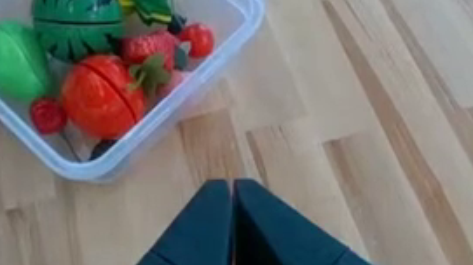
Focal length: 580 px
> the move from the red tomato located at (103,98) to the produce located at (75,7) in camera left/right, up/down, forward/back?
left: 0.8 in, up: 2.3 in, forward: 0.6 in
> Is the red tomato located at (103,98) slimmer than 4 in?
yes
